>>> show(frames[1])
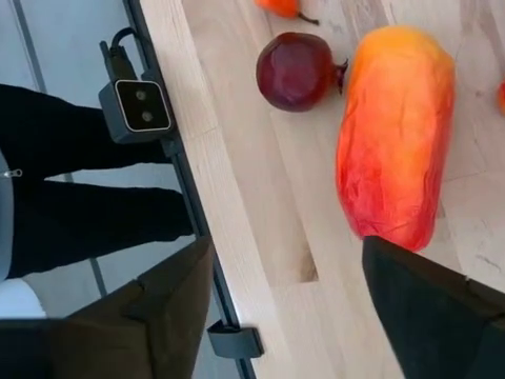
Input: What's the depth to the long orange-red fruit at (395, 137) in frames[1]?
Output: 0.160m
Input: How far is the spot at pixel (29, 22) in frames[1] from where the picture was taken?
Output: 1.858m
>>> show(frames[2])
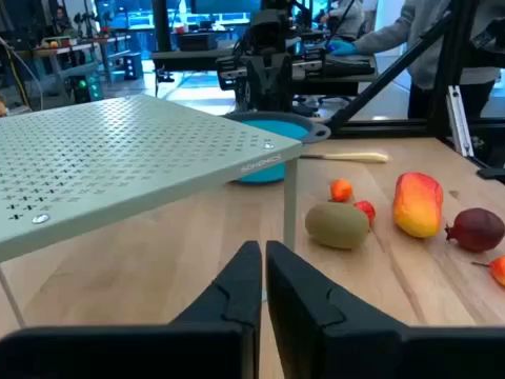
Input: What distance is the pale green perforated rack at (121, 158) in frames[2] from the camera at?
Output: 0.265m
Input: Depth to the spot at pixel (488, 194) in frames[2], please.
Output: 0.522m
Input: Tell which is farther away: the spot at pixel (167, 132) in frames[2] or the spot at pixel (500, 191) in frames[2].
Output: the spot at pixel (500, 191) in frames[2]
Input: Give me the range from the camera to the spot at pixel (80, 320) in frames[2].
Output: 0.310m
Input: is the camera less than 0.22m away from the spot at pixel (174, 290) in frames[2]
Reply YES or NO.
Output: NO
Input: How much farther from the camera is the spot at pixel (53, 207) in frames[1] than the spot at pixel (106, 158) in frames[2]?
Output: 0.322m
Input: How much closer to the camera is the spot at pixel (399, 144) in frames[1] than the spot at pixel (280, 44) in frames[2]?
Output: 0.411m
